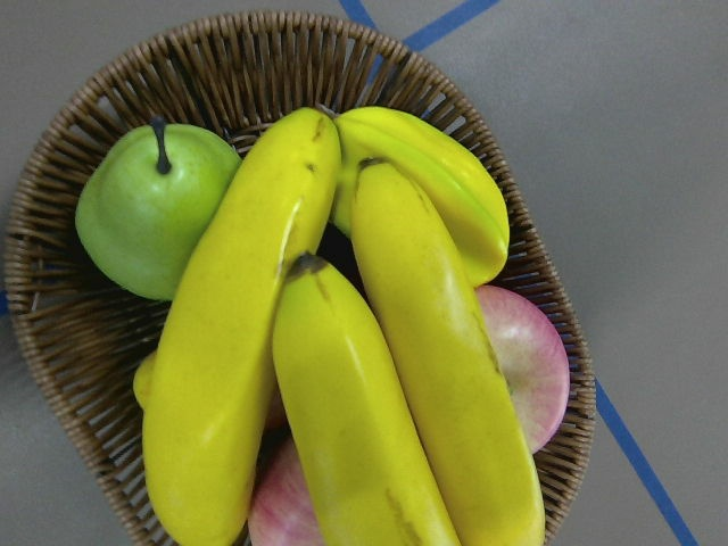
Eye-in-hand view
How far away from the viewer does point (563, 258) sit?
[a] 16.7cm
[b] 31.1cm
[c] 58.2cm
[b]
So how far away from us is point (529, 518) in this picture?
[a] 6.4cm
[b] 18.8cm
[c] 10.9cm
[b]
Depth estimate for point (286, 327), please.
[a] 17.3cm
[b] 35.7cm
[a]
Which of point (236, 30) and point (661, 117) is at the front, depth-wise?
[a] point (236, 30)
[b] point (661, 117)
[a]
